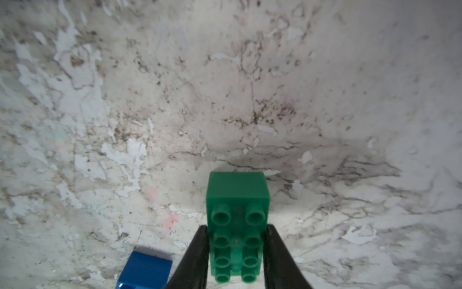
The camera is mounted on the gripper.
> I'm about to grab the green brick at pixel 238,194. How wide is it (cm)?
approx. 3.0 cm
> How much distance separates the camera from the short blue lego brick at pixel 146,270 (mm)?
approx. 117 mm
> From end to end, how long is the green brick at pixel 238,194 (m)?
approx. 0.062 m
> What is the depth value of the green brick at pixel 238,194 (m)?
approx. 0.079 m
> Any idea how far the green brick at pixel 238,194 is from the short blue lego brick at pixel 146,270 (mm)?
approx. 98 mm
